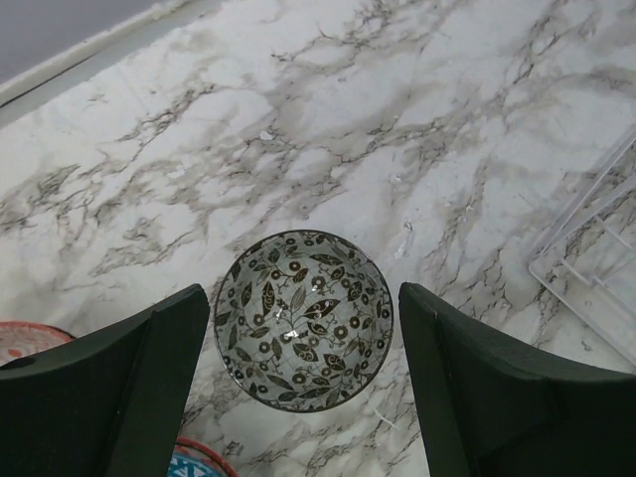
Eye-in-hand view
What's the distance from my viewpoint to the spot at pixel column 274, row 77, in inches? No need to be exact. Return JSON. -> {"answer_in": 14}
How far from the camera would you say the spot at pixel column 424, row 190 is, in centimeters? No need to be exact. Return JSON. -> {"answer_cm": 35}
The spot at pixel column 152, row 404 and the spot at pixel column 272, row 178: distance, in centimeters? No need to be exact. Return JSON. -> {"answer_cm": 27}
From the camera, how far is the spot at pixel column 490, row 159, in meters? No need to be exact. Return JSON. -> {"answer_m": 0.35}
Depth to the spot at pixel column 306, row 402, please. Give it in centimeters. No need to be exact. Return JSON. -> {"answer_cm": 25}
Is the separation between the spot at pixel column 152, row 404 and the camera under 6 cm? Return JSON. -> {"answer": false}
